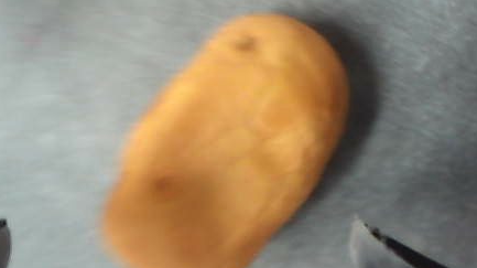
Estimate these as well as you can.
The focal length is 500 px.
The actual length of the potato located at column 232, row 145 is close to 9.0 centimeters.
